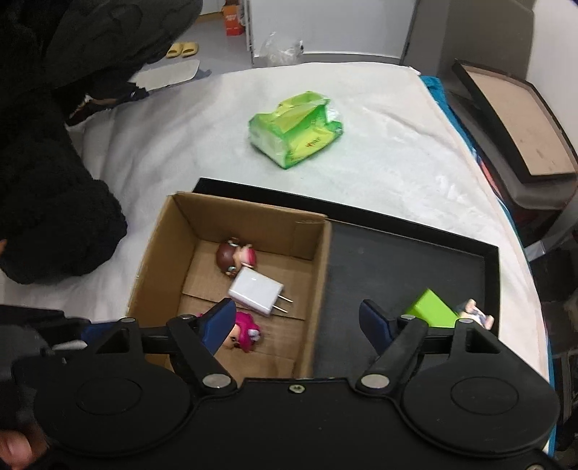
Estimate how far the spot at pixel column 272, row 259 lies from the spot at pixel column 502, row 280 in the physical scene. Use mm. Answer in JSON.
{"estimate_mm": 323}
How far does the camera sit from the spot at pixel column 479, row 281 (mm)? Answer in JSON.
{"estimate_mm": 303}
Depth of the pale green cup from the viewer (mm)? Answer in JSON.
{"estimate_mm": null}
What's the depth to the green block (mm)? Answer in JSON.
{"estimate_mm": 246}
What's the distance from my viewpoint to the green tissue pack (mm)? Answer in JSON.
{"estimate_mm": 386}
